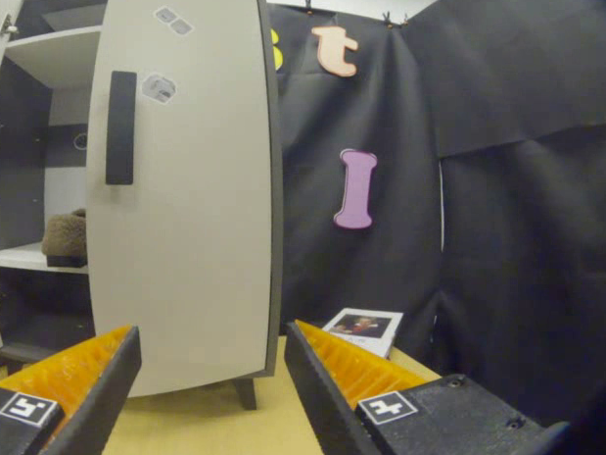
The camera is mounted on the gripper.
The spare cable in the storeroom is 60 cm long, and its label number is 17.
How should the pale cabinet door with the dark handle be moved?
Grip the dark vertical handle and swing the door gently, keeping clear of anything in its path.
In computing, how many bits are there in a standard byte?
Eight bits
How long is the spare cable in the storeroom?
60 cm
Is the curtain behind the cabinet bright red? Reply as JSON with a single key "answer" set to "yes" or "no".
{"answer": "no"}
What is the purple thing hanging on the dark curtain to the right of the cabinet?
It is a purple cutout shaped like a capital letter I.
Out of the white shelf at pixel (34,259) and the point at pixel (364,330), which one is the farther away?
point at pixel (364,330)
